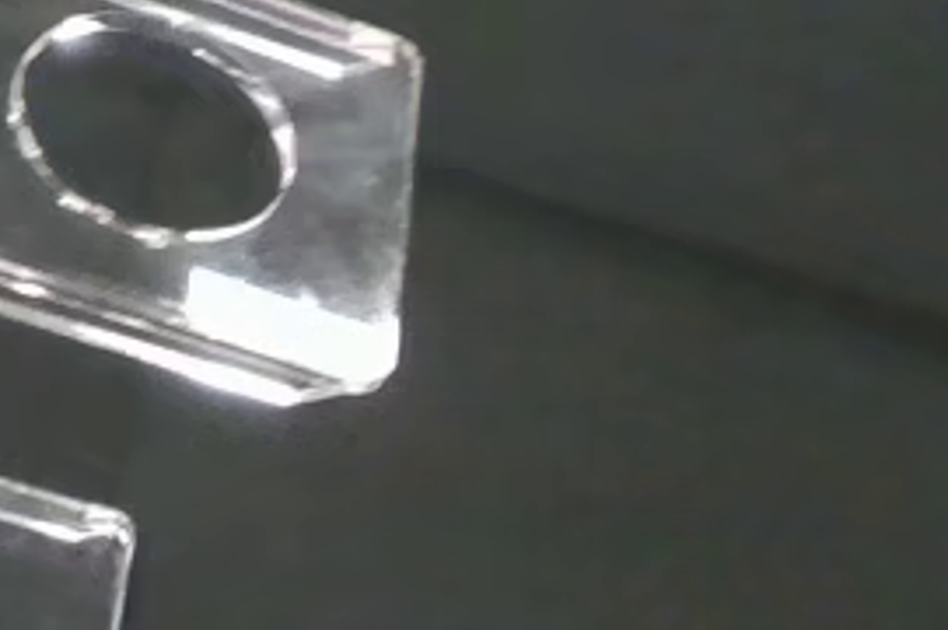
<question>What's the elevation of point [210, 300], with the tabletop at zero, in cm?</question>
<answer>19.1 cm</answer>
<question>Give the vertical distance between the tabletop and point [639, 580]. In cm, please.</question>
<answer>0.0 cm</answer>
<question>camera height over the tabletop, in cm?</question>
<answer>42.9 cm</answer>
